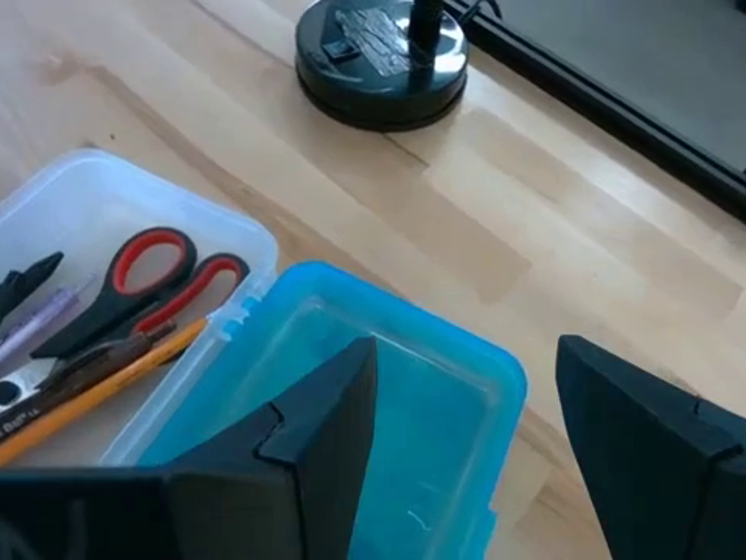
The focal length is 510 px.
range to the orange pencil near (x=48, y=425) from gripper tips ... 8 inches
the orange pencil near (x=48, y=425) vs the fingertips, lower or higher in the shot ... lower
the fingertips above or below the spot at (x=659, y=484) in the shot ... above
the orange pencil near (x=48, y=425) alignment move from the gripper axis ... 7 inches left and 3 inches down
